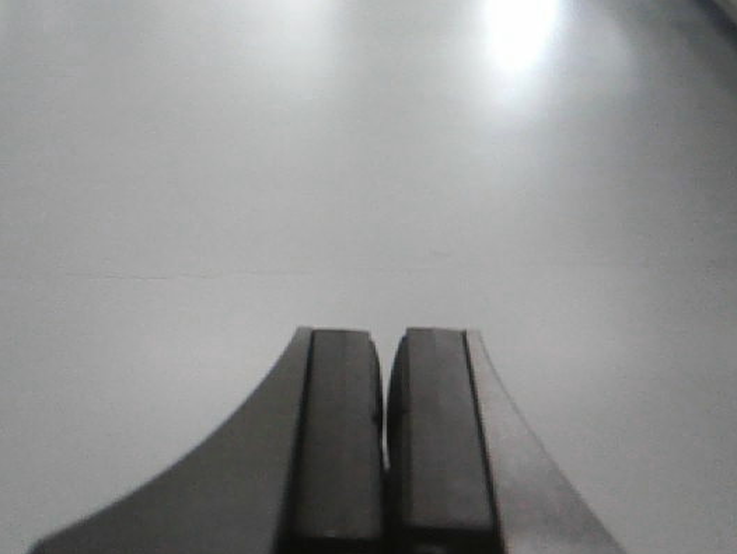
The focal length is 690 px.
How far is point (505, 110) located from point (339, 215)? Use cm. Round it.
roughly 59 cm
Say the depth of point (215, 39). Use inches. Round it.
roughly 84 in
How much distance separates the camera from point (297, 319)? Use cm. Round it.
roughly 116 cm
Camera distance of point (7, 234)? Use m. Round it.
roughly 1.54 m
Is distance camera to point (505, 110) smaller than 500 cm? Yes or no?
yes
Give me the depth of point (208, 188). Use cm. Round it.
roughly 163 cm
